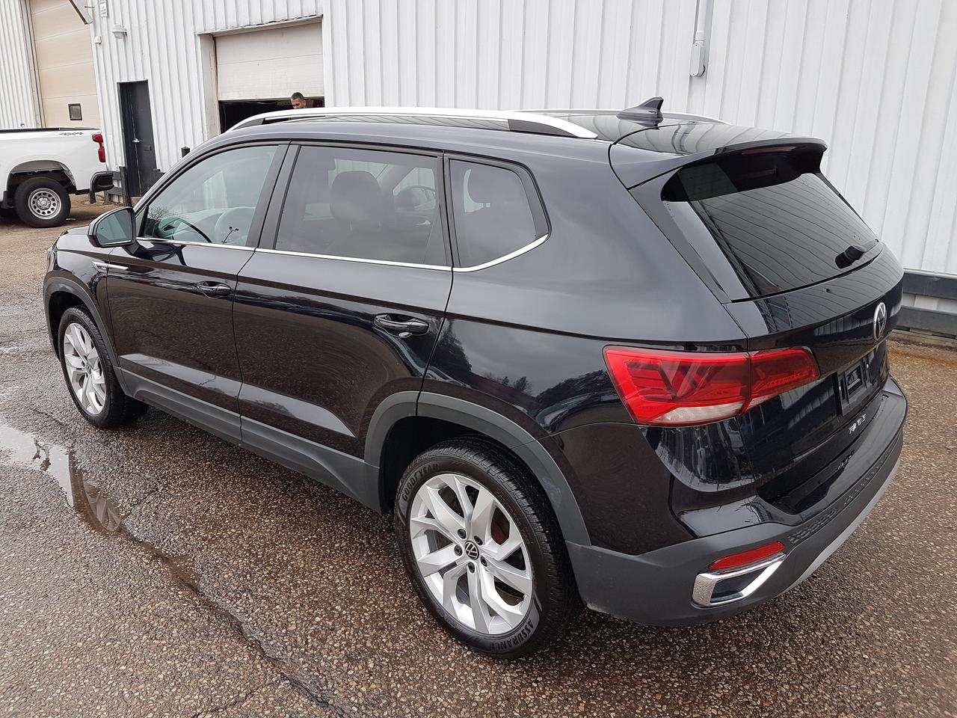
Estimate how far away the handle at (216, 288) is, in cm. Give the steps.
Opposite edges: (196, 287), (232, 290)
True span ≈ 13.8 cm
Span in the image = sqrt((232 - 196)^2 + (290 - 287)^2) = 36 px
Focal length ≈ 720 px
Distance from the camera = focal length * true span / span in the image = 720 * 13.8 / 36 = 276.0 cm
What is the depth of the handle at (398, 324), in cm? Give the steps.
Opposite edges: (374, 318), (428, 332)
True span ≈ 16.2 cm
Span in the image = sqrt((428 - 374)^2 + (332 - 318)^2) = 56 px
Distance from the camera = focal length * true span / span in the image = 720 * 16.2 / 56 = 208.3 cm
